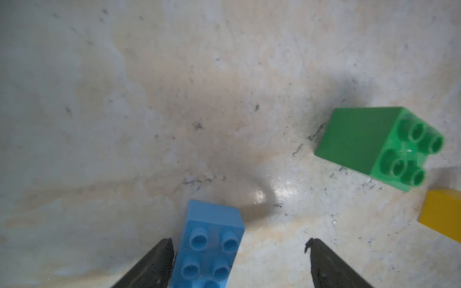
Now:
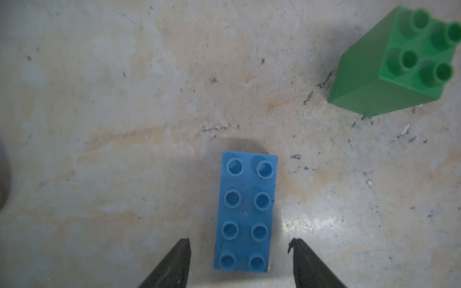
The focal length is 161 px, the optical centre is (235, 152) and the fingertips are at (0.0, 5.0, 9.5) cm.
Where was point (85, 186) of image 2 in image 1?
[28, 251]
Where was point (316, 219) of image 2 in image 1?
[288, 254]
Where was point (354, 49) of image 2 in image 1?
[349, 114]
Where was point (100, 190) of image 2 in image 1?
[50, 254]
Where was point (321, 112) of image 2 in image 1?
[307, 163]
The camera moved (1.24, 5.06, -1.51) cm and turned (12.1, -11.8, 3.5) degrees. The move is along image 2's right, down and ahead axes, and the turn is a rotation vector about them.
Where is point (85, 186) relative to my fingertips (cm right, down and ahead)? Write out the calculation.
In image 1: (28, 251)
Lens distortion: small
Corrected for the turn = (28, 251) rotated by (-12.1, 11.8, -3.5) degrees = (82, 288)
Disparity in y = 288 - 186 = 102 px
Pixels from centre = 288 - 152 = 136 px
Depth = (focal length * move down - pixels from centre * move ahead) / disparity = (161 * 5.06 - 136 * (-1.51)) / 102 = (814.66 - (-205.36)) / 102 = 1020.02 / 102 = 10.0 cm
Right of the camera = (x - centre x) * depth / focal length = (85 - 235) * 10.0 / 161 = -9.3 cm
Down from the camera = (y - centre y) * depth / focal length = (186 - 152) * 10.0 / 161 = 2.1 cm
From the fingertips = (right, down, depth) - fingertips = (-9.3, 2.1, 10.0) - (0.0, 5.0, 9.5) = (-9.3, -2.9, 0.5) cm
If I closed now, would that point be between the fingertips? no
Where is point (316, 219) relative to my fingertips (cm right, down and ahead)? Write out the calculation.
In image 1: (288, 254)
Lens distortion: small
Corrected for the turn = (288, 254) rotated by (-12.1, 11.8, -3.5) degrees = (353, 321)
Disparity in y = 321 - 219 = 102 px
Pixels from centre = 321 - 152 = 169 px
Depth = (focal length * move down - pixels from centre * move ahead) / disparity = (161 * 5.06 - 169 * (-1.51)) / 102 = (814.66 - (-255.19)) / 102 = 1069.85 / 102 = 10.5 cm
Right of the camera: about 5.2 cm
Down from the camera: about 4.1 cm
From the fingertips = (right, down, depth) - fingertips = (5.2, 4.1, 10.5) - (0.0, 5.0, 9.5) = (5.2, -0.9, 1.0) cm
If I closed now, would that point be between the fingertips? no
